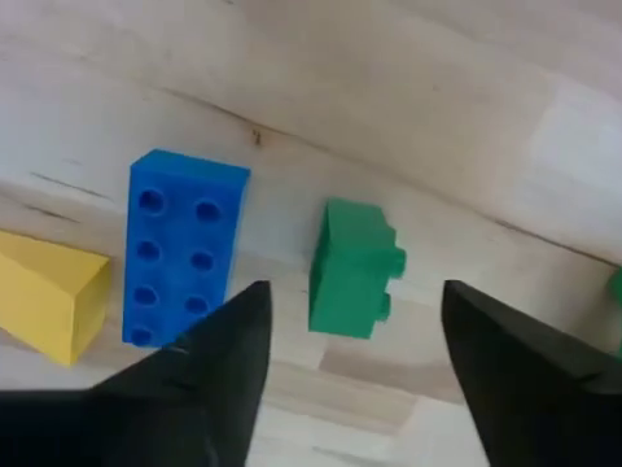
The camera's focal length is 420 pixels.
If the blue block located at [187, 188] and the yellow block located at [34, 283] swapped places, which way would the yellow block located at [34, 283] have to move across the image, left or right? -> right
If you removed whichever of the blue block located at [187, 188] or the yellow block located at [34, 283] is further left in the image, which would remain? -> the blue block
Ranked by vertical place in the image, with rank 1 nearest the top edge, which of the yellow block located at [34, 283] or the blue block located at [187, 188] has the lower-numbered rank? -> the blue block
